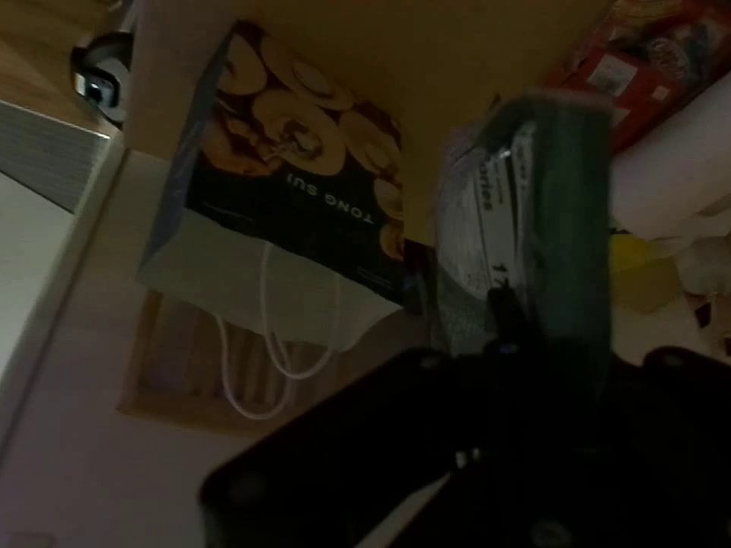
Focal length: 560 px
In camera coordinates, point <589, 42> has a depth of 57.1 centimeters.
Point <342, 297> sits 51.5 centimeters from the camera.
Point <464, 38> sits 58.4 centimeters from the camera.
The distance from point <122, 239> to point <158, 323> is 36.7 centimeters.
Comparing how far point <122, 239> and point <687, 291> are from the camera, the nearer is point <687, 291>.
